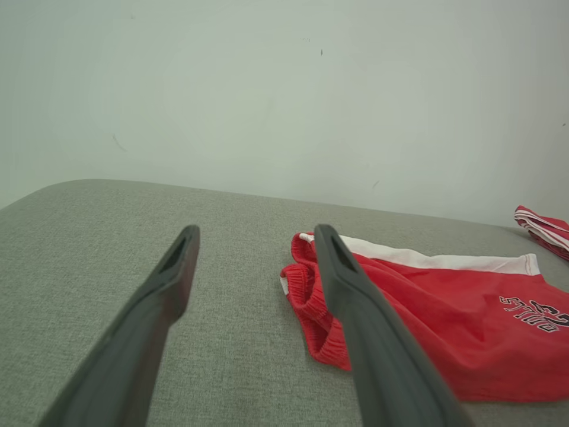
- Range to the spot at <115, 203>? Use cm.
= 34.5
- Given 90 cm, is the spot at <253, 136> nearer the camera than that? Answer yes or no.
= Yes
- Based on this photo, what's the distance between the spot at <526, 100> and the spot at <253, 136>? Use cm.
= 53.4
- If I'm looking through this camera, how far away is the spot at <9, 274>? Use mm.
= 215
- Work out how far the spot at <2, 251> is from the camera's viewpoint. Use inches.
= 9.4
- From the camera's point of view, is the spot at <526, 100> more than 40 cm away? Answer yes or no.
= Yes
